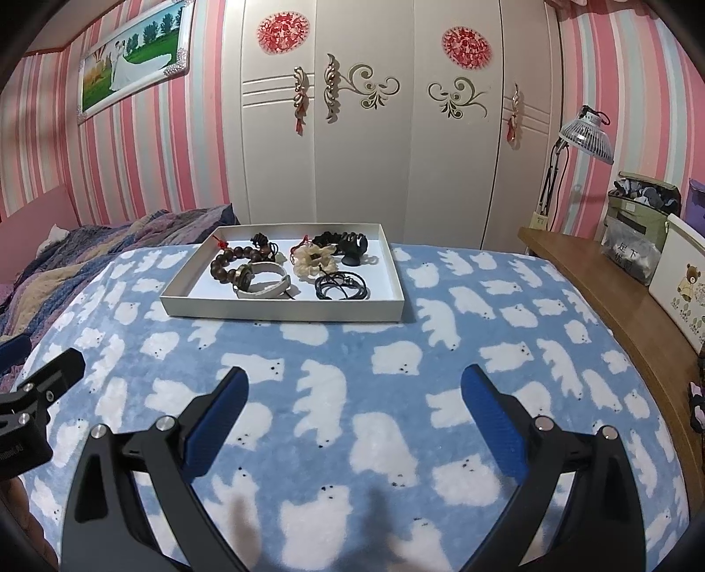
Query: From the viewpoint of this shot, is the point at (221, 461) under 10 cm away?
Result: No
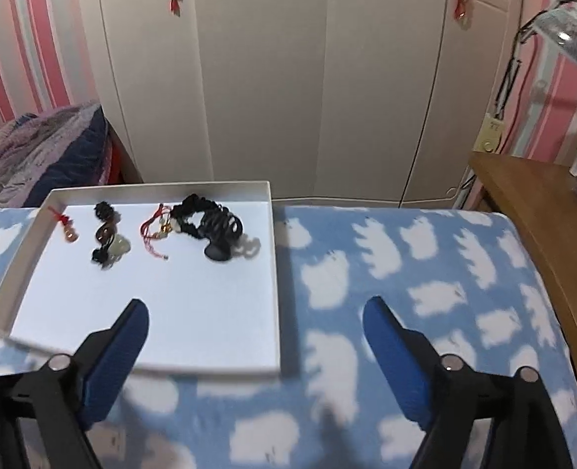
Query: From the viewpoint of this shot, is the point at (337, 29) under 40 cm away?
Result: No
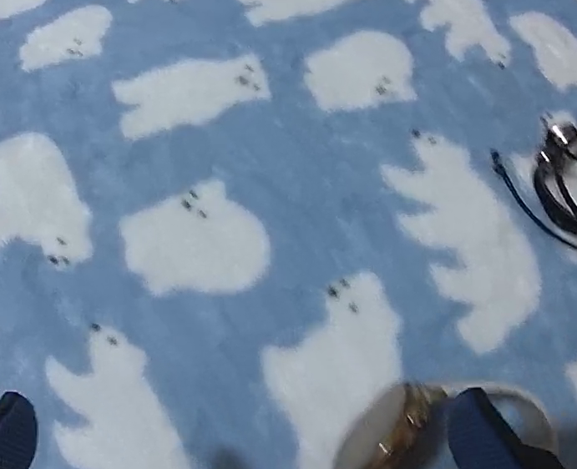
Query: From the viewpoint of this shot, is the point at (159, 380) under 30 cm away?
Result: Yes
